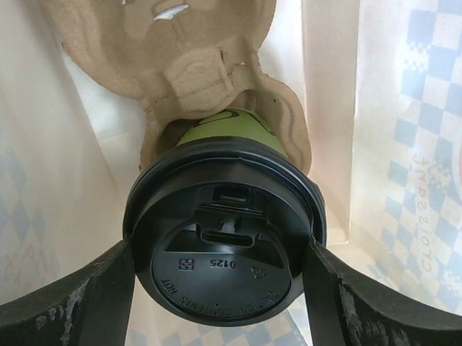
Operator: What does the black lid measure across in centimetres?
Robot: 7.1 centimetres
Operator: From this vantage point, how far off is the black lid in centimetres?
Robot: 12.7 centimetres
